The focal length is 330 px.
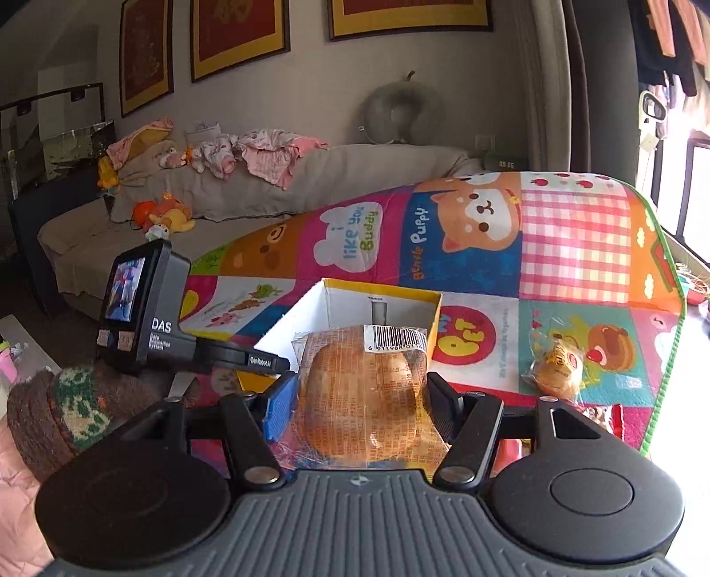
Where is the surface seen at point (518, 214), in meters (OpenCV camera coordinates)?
(0.250, -0.140, 0.481)

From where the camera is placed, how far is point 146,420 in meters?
0.071

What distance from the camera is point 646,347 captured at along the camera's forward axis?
34.7 cm

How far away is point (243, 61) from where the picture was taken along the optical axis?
4.208ft

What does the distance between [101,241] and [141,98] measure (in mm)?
1079

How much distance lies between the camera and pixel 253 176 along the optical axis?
4.280 ft

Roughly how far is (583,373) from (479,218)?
288 millimetres

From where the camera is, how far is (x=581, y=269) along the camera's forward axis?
0.444 meters

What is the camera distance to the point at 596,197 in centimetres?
43.4

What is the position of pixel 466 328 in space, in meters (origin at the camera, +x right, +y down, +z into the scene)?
(0.149, 0.039, 0.459)

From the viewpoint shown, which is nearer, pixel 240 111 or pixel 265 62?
pixel 265 62

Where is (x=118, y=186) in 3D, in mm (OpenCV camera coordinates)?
(-1620, -761, 1677)

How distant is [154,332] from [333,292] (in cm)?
27.8

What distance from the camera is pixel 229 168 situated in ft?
4.278

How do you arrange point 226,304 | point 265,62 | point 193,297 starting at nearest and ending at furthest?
point 226,304 → point 193,297 → point 265,62

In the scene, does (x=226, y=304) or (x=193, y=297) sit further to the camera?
(x=193, y=297)

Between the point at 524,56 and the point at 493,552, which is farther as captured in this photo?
the point at 524,56

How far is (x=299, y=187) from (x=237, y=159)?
353mm

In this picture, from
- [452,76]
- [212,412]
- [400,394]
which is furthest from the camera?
[452,76]

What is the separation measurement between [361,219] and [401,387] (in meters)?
0.499

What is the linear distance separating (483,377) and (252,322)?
0.347 m

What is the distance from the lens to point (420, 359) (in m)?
0.129

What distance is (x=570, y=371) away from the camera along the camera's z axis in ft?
1.034
